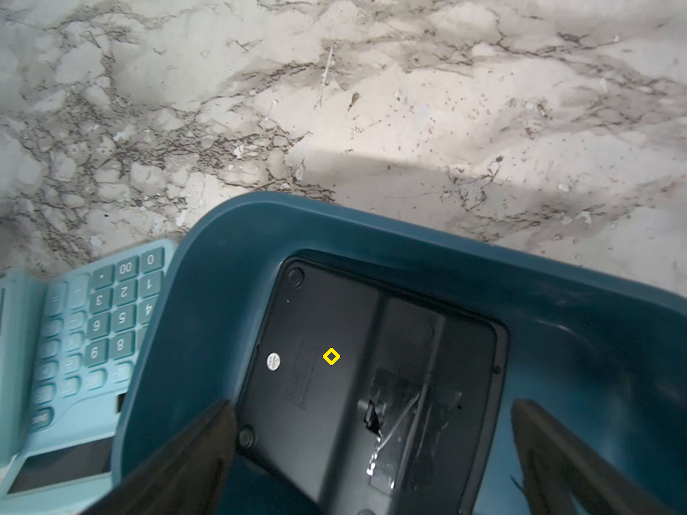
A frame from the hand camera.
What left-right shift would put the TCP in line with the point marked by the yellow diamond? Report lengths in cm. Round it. 2 cm to the left
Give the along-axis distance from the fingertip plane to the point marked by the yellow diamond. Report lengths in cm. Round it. 6 cm
